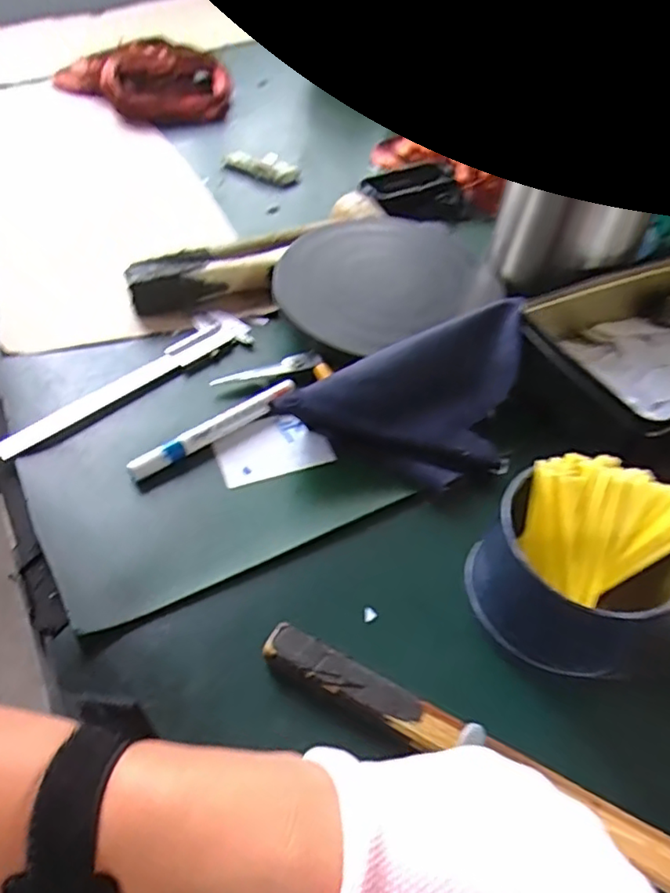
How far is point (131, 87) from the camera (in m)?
0.91
